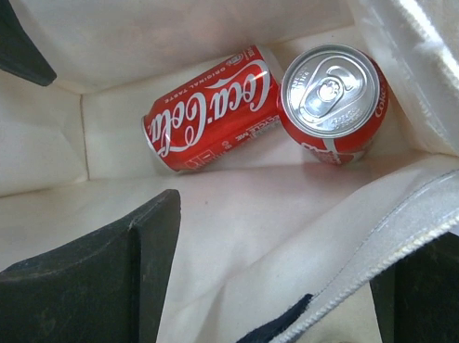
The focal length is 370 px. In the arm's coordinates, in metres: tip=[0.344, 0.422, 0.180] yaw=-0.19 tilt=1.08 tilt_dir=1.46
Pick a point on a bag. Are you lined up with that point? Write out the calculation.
Bag: at (121, 8)
Spot straight below the gripper: (297, 209)
Offset right in the picture ≈ -0.118 m
Offset up in the picture ≈ 0.140 m
Picture right, in the arm's axes = (cos(yaw), sin(yaw)) = (cos(-0.19), sin(-0.19)) = (0.982, -0.189)
Picture up, in the arm's axes = (-sin(yaw), cos(yaw)) = (0.189, 0.982)
Move = offset right · picture right + offset up · picture up = -0.118 · (0.982, -0.189) + 0.140 · (0.189, 0.982) = (-0.089, 0.160) m
New position = tip + move = (0.344, 0.422) + (-0.089, 0.160) = (0.255, 0.582) m
Length of the move = √((-0.089)² + 0.160²) = 0.183 m
Lined up (within 0.02 m)? 0.183 ≥ 0.02, so no
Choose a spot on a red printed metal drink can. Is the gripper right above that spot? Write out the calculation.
Red printed metal drink can: at (334, 96)
Spot straight below the gripper: (297, 209)
Offset right in the picture ≈ 0.030 m
Offset up in the picture ≈ 0.058 m
Picture right, in the arm's axes = (cos(yaw), sin(yaw)) = (cos(-0.19), sin(-0.19)) = (0.982, -0.189)
Picture up, in the arm's axes = (-sin(yaw), cos(yaw)) = (0.189, 0.982)
Move = offset right · picture right + offset up · picture up = 0.030 · (0.982, -0.189) + 0.058 · (0.189, 0.982) = (0.040, 0.051) m
New position = tip + move = (0.344, 0.422) + (0.040, 0.051) = (0.384, 0.473) m
Length of the move = √(0.040² + 0.051²) = 0.065 m
Lined up (within 0.02 m)? 0.065 ≥ 0.02, so no
